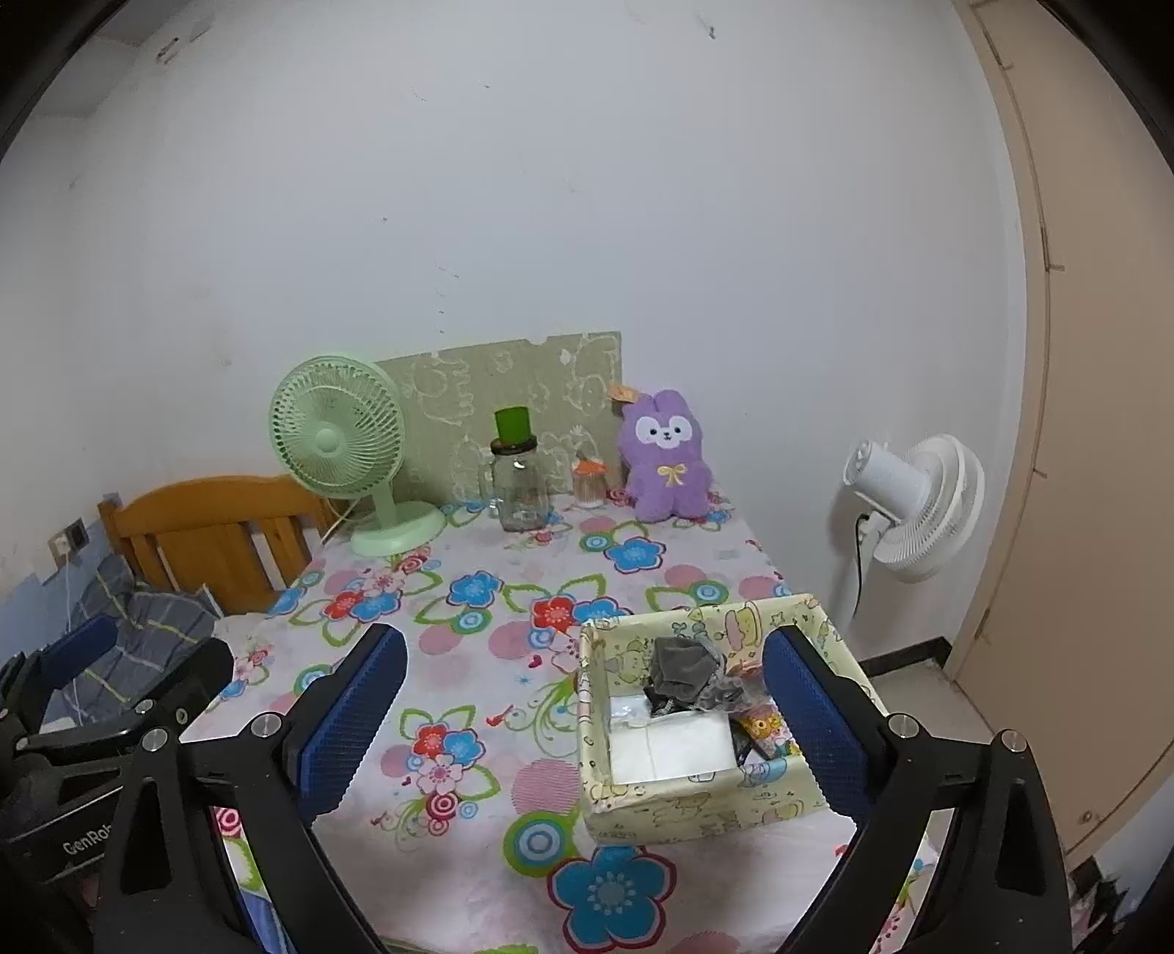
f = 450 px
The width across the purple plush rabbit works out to twelve centimetres.
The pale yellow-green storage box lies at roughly twenty-one centimetres from the camera.
